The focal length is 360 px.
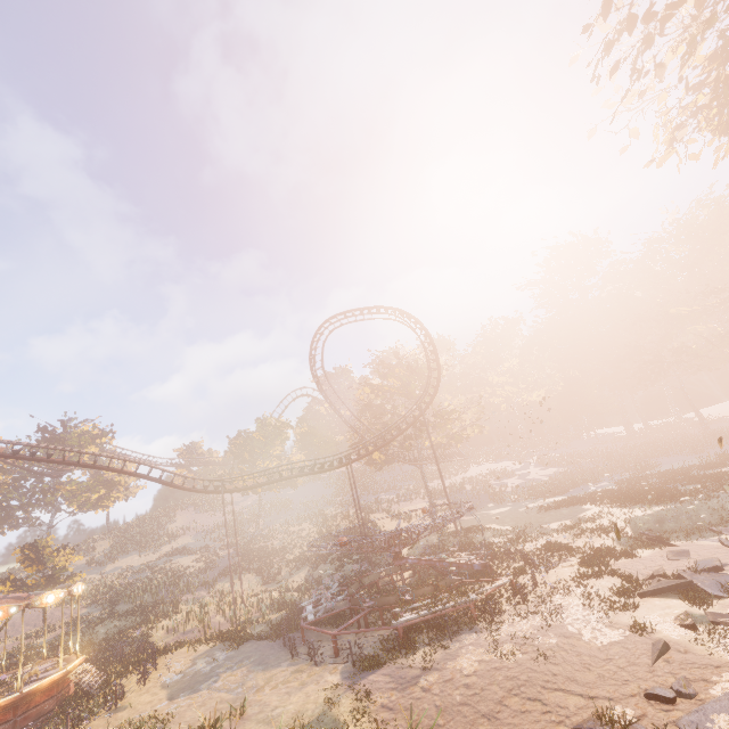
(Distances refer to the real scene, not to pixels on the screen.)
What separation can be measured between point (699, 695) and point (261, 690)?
46.3 ft

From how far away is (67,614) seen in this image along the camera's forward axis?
112 ft

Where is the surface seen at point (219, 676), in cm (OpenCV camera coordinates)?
(-659, 1414, 1655)

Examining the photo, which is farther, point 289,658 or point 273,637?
point 273,637

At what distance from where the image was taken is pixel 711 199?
6078 centimetres

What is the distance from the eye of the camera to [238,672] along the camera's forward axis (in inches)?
646

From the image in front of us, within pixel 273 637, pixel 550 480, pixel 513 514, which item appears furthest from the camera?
pixel 550 480

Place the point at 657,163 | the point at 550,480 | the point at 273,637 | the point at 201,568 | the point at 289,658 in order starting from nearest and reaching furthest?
1. the point at 289,658
2. the point at 273,637
3. the point at 657,163
4. the point at 201,568
5. the point at 550,480

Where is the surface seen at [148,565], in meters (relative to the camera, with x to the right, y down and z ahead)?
(-26.93, 25.08, 45.47)

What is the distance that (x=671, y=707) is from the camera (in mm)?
8531

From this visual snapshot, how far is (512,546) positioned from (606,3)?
29.4m

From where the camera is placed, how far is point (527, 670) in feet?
35.4

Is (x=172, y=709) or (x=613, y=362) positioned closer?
(x=172, y=709)

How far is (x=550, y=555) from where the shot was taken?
70.0 feet

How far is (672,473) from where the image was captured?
1355 inches

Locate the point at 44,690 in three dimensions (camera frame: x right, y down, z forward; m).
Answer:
(-15.41, 15.74, 17.58)

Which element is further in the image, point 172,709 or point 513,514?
point 513,514

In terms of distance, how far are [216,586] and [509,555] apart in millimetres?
27523

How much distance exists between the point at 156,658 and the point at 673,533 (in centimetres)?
3088

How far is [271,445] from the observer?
50219 millimetres

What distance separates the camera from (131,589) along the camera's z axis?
37.3 m

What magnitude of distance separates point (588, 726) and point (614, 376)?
65.1 meters

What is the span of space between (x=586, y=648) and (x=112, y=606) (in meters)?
39.5
